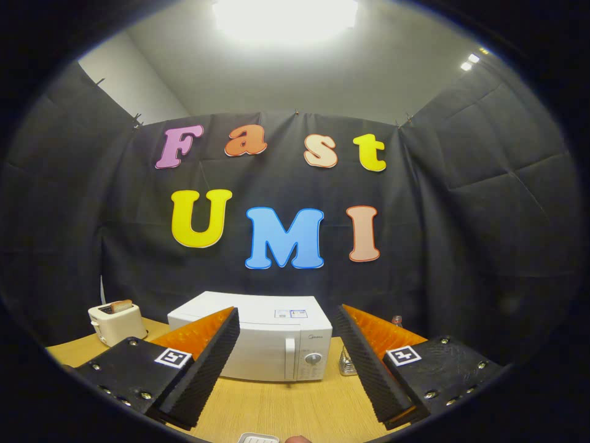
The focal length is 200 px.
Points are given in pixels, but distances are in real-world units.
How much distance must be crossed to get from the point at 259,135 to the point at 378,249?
2.976 ft

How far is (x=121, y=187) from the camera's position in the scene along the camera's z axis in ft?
2.536

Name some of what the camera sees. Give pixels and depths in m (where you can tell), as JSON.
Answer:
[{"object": "desk", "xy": [271, 406]}, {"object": "small white tray", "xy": [258, 438]}, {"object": "microwave", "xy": [265, 344], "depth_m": 0.362}, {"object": "toaster", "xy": [117, 321]}]

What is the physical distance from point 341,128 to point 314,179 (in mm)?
463

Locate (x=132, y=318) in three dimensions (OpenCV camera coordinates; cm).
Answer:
(-55.2, 37.0, 43.3)

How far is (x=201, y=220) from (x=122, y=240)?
46.8 cm

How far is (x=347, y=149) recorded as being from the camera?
1.014 meters

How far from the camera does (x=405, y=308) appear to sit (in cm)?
77.9

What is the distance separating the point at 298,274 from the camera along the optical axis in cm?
83.9

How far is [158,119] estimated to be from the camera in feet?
4.976

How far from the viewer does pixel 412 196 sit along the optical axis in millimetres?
912

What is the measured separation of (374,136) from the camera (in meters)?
1.057

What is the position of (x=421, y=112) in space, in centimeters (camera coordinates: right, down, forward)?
(79.0, -79.0, 88.6)

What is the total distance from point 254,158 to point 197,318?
2.760 feet

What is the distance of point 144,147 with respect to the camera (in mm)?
864

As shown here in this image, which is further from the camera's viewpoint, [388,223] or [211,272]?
[388,223]

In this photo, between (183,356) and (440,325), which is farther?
(440,325)

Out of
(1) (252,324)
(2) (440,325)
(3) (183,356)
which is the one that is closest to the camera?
(3) (183,356)
